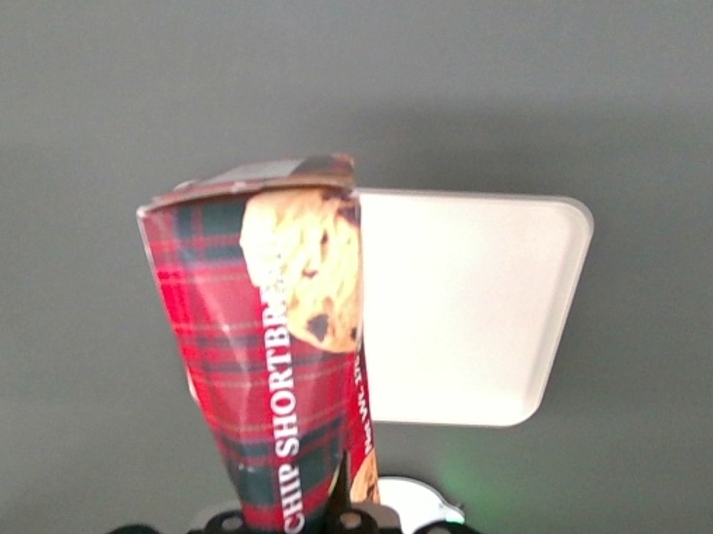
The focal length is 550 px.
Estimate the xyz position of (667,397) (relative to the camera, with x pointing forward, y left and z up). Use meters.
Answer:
(0.570, -0.325, -0.137)

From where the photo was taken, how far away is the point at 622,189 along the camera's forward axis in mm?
469

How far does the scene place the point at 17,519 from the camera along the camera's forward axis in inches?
26.71

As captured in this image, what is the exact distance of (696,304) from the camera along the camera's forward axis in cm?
51.9

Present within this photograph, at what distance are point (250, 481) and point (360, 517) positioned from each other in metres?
0.027

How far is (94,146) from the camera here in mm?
464

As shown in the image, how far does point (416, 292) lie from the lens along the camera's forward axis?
51.7cm

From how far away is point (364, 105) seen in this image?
0.444 metres

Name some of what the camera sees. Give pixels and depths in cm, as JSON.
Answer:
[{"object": "box", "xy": [281, 374], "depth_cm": 9.8}, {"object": "cream tray", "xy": [469, 311], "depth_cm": 52.7}]

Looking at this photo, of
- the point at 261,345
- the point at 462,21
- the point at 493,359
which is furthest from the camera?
the point at 493,359

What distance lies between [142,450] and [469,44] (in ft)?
1.808

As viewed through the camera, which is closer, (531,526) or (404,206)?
(404,206)

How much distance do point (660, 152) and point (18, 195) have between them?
55.4cm

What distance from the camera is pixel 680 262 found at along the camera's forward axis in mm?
499

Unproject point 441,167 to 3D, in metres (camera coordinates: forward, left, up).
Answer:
(0.465, -0.071, 0.083)

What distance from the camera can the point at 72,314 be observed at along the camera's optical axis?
0.540 meters

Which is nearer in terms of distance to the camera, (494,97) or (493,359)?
(494,97)

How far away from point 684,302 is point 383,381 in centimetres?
29.7
